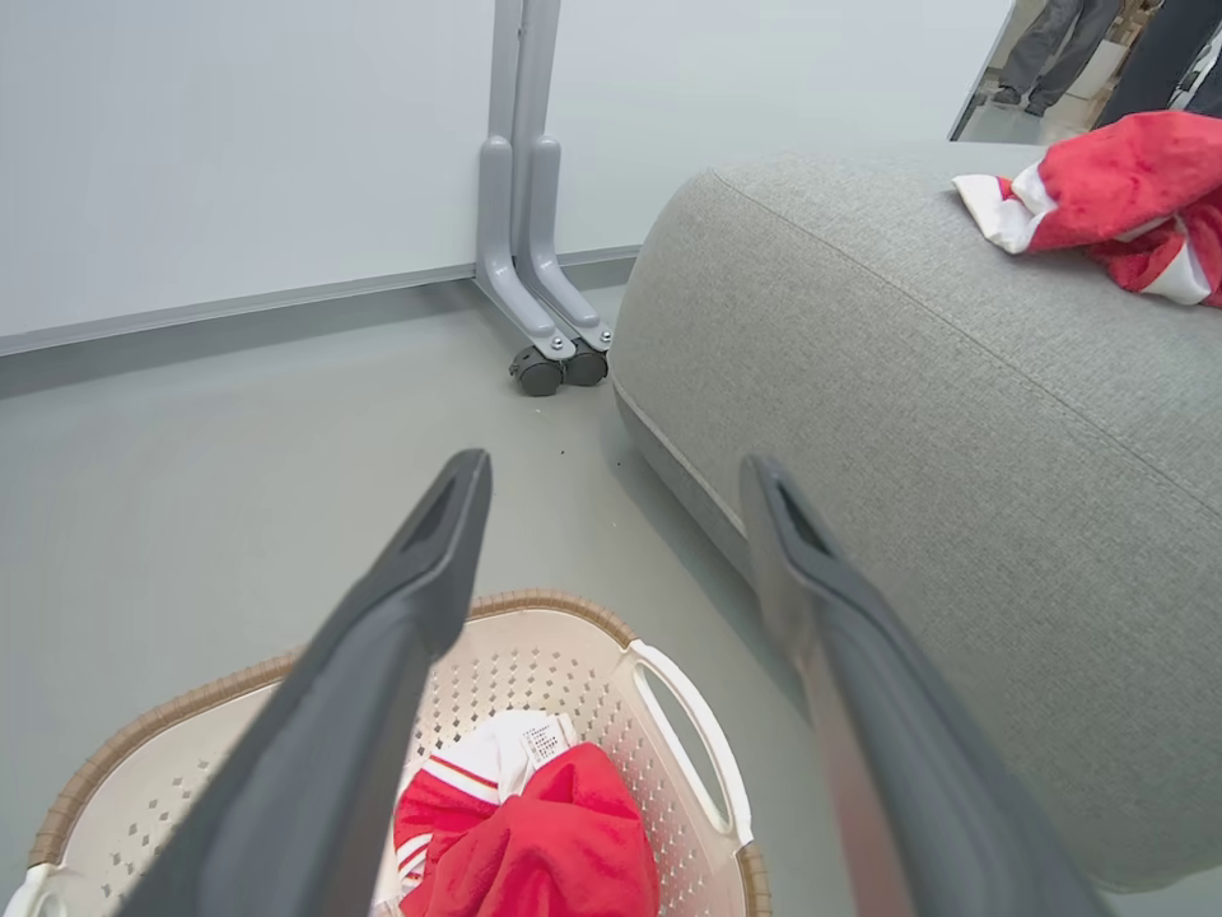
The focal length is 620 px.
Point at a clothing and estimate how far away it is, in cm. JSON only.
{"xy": [1204, 201], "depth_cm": 34.7}
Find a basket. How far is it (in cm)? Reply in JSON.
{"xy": [549, 657], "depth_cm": 39.1}
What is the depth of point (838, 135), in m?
1.053
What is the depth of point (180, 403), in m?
0.647
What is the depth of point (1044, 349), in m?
0.336
